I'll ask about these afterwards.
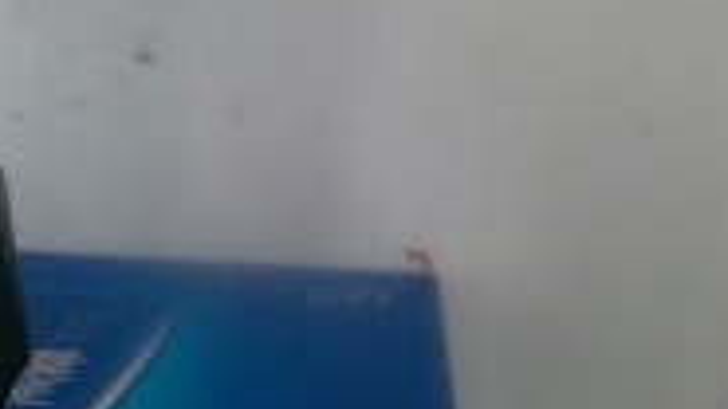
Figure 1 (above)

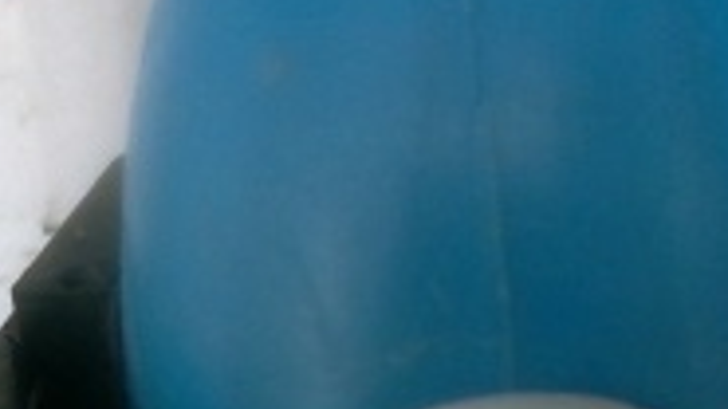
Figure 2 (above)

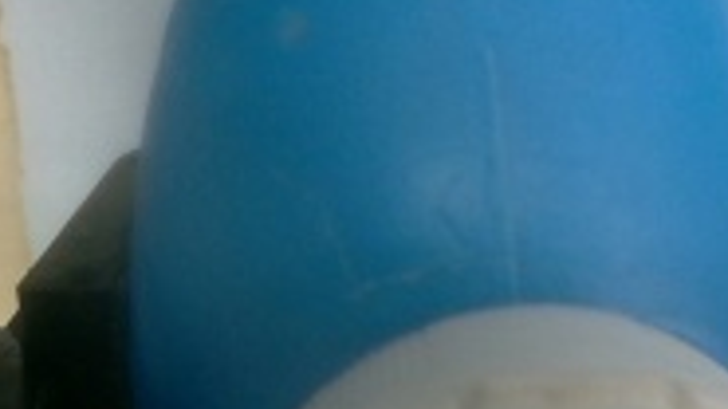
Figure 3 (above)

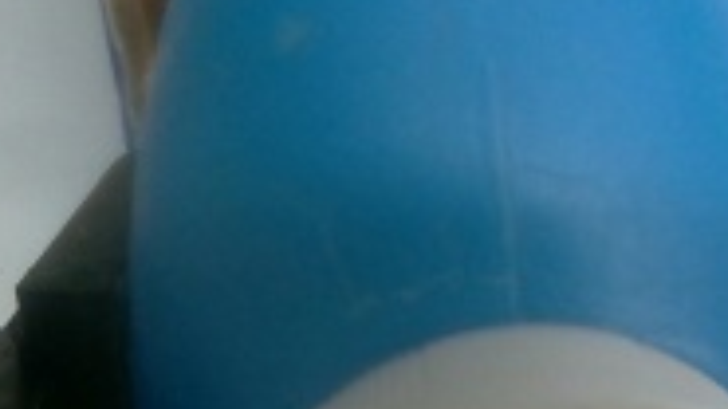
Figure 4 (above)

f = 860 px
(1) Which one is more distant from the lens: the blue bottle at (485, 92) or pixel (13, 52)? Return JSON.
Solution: {"result": "pixel (13, 52)"}
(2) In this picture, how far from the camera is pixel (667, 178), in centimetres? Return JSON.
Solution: {"result_cm": 6.9}
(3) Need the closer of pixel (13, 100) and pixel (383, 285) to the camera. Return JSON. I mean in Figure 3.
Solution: {"result": "pixel (383, 285)"}
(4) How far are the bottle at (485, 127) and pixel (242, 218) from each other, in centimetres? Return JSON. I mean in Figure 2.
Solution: {"result_cm": 2.0}
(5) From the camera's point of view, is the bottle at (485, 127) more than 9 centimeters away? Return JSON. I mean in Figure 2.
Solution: {"result": false}
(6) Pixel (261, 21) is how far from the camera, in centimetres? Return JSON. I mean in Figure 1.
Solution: {"result_cm": 32.5}
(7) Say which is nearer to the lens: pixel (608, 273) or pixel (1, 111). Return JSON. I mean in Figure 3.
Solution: {"result": "pixel (608, 273)"}
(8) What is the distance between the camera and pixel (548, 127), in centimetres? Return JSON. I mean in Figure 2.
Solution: {"result_cm": 6.5}
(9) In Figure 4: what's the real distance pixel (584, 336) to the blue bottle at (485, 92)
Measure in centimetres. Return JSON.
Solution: {"result_cm": 2.0}
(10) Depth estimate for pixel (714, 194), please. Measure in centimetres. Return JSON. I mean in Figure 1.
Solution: {"result_cm": 34.4}
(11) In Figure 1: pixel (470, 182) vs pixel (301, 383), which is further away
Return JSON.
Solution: {"result": "pixel (470, 182)"}
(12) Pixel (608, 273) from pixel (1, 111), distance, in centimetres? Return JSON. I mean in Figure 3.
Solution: {"result_cm": 42.2}
